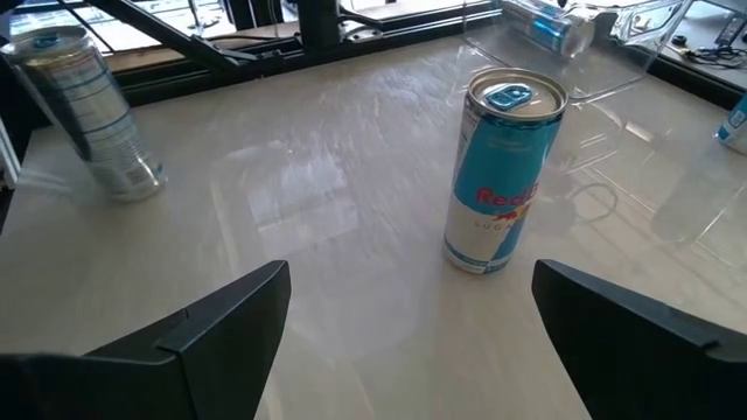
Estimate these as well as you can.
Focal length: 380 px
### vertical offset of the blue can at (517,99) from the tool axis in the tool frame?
1.6 inches up.

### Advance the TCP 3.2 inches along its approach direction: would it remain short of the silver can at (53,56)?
Yes.

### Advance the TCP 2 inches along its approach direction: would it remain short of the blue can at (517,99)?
Yes.

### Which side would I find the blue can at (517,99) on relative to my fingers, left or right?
Right.

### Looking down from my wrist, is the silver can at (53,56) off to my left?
Yes.

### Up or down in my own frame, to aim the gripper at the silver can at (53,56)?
Up.

